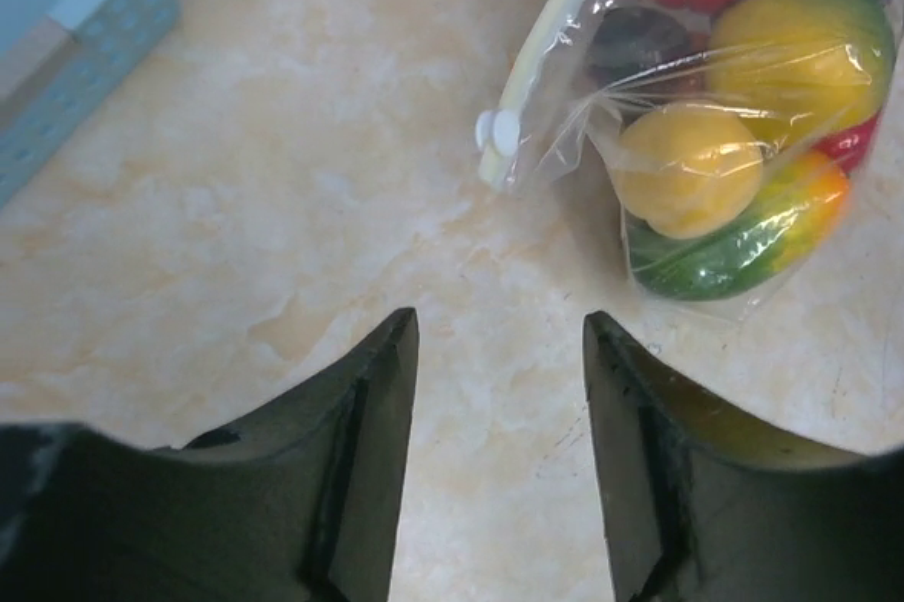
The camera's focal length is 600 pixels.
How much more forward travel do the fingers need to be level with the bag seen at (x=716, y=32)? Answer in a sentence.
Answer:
The axial distance from the jaws to the bag seen at (x=716, y=32) is 15.1 centimetres.
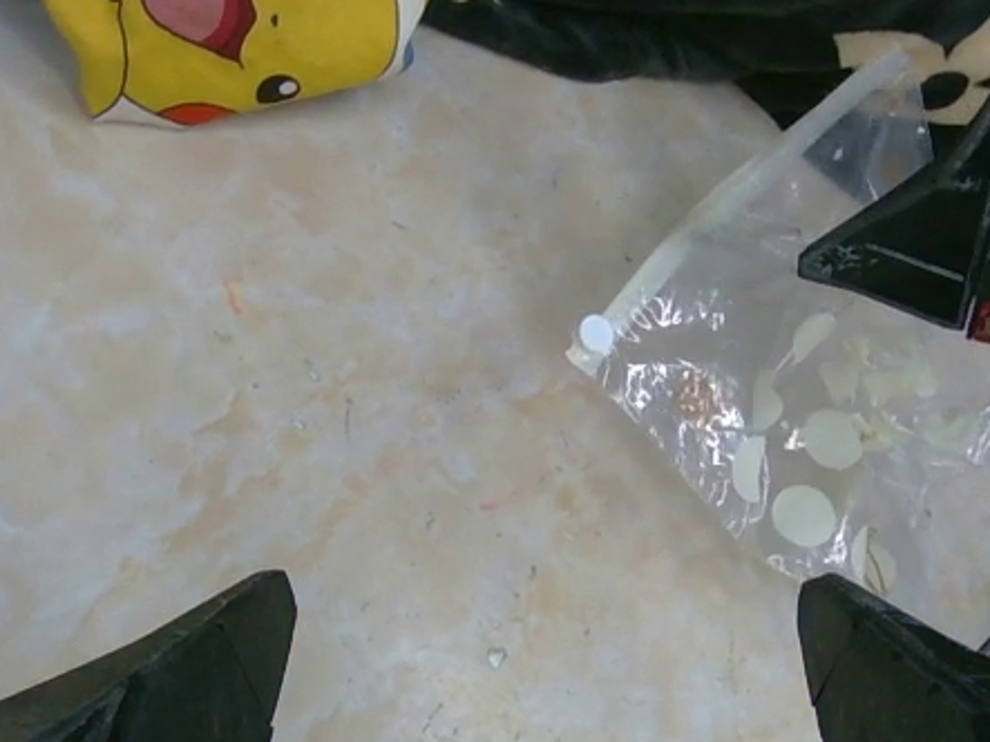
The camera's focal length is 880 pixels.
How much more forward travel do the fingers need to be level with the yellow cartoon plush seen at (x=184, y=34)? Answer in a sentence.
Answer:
The axial distance from the jaws to the yellow cartoon plush seen at (x=184, y=34) is 26.3 centimetres.
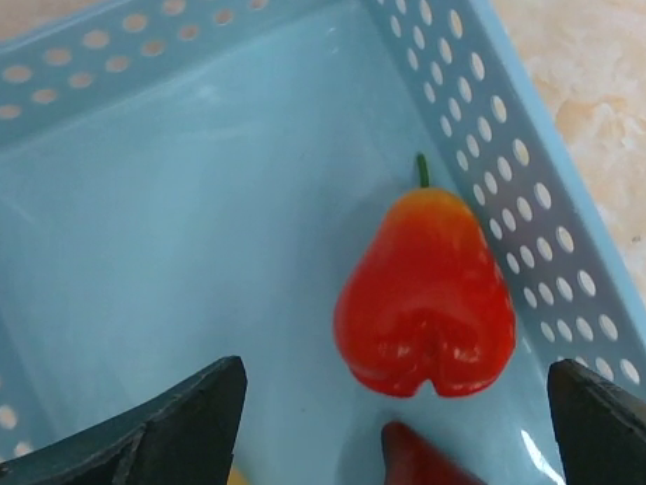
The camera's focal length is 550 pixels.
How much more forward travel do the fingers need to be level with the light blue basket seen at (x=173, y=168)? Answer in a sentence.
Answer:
The axial distance from the jaws to the light blue basket seen at (x=173, y=168) is 10.6 centimetres.
